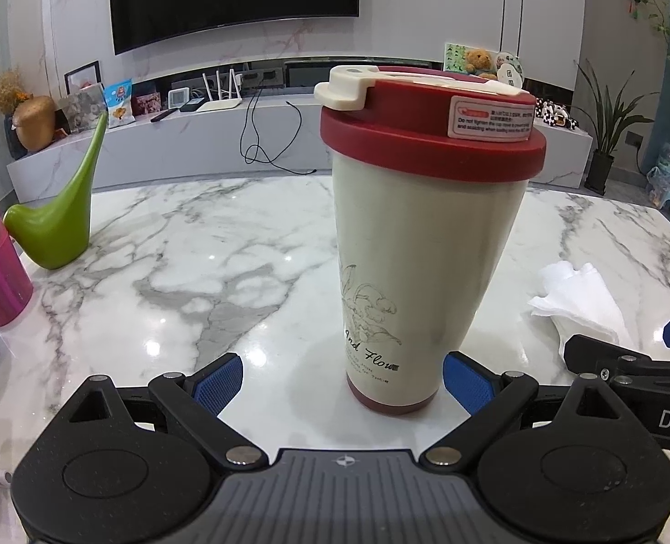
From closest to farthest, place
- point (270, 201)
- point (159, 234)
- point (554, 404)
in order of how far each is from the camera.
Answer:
point (554, 404) → point (159, 234) → point (270, 201)

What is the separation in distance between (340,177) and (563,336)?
0.226 meters

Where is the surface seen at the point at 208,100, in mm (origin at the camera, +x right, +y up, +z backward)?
(-593, 794, -1365)

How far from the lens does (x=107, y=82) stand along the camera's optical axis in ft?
4.261

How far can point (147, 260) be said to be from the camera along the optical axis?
0.325m

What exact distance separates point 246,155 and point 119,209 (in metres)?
1.030

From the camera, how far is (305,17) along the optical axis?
1.121 metres

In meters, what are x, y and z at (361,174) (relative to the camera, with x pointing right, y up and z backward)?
(0.008, 0.030, -0.104)

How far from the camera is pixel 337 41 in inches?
49.34

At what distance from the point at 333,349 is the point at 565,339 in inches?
7.23

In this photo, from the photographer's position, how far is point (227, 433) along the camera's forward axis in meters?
0.068

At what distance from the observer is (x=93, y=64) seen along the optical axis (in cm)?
121.6

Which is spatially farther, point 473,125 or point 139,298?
point 139,298

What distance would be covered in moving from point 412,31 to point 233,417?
1584mm

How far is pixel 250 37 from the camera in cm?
123.2

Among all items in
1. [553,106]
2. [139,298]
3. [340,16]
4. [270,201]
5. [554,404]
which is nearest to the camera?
[554,404]

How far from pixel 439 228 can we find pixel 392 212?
1.6 cm

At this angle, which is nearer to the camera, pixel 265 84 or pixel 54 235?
pixel 54 235

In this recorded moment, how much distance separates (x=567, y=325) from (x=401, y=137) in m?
0.228

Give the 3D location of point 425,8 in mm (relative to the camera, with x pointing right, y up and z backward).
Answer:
(386, 1159, -1124)

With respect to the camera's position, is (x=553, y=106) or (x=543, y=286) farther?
(x=553, y=106)

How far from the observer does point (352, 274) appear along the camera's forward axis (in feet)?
0.447

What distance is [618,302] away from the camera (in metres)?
0.263
